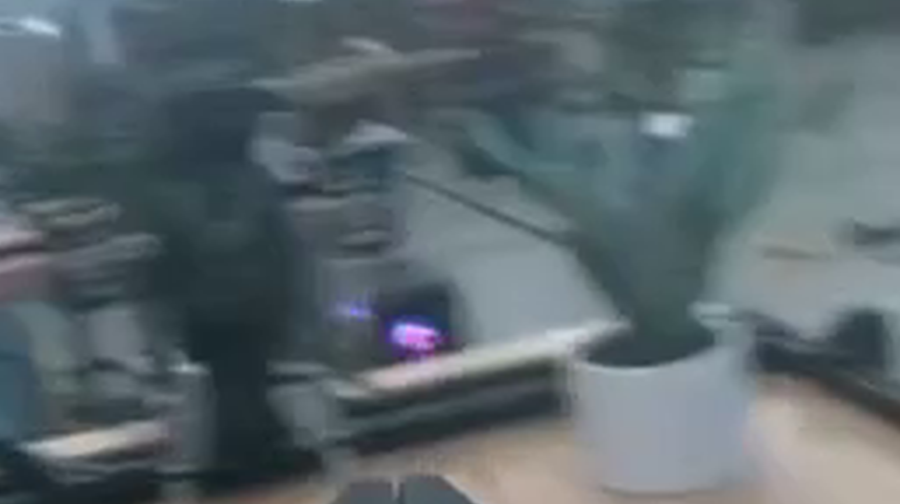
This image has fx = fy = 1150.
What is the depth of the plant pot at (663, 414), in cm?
62.3
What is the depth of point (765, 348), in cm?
79.7
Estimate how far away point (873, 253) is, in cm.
352.9
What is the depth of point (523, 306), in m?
3.355
